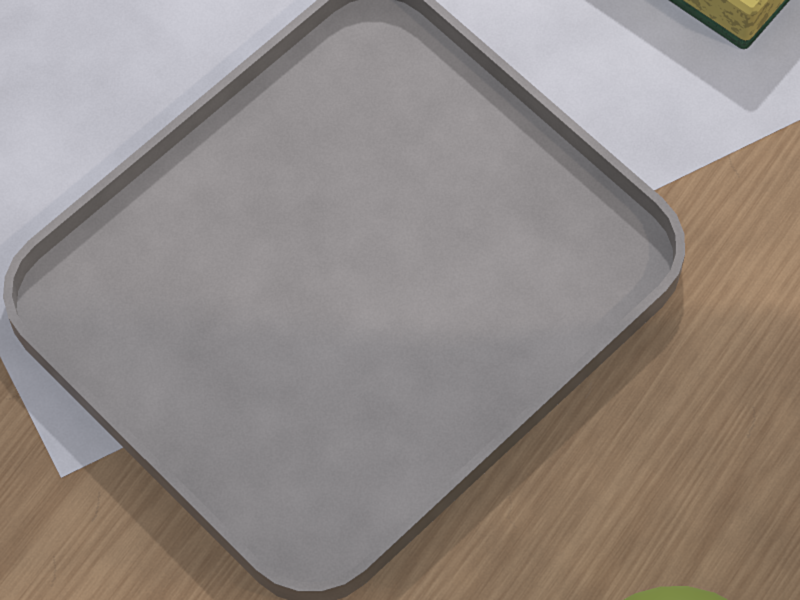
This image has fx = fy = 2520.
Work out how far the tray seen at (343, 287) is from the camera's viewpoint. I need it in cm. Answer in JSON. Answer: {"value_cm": 94.2}
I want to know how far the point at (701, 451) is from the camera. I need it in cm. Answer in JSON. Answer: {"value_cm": 91.7}
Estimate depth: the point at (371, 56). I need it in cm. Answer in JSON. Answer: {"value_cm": 98.4}
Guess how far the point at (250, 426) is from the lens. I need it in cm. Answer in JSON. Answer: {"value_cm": 91.9}
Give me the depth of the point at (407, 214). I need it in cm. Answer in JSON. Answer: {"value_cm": 95.5}
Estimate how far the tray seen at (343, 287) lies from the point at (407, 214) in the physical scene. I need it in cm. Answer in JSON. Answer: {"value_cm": 3.9}
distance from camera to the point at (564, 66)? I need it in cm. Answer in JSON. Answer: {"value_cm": 98.5}
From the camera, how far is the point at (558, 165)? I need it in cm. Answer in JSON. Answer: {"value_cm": 96.3}
